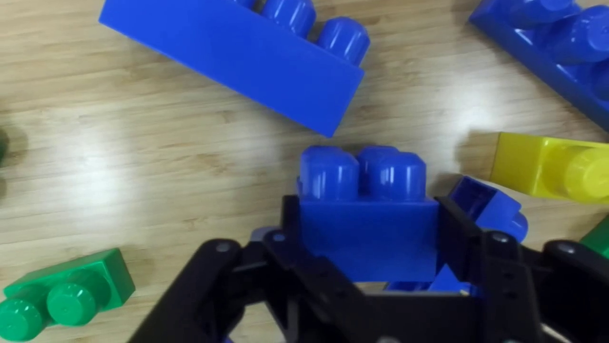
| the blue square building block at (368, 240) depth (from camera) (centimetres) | 15.0 |
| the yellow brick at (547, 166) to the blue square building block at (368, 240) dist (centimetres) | 10.4 |
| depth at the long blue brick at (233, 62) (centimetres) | 16.9 |
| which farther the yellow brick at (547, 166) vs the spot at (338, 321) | yellow brick at (547, 166) |
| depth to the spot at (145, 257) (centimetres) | 21.8 |
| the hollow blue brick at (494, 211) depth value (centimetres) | 18.8 |
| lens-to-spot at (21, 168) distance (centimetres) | 20.5 |
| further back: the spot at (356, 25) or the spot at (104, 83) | spot at (104, 83) |
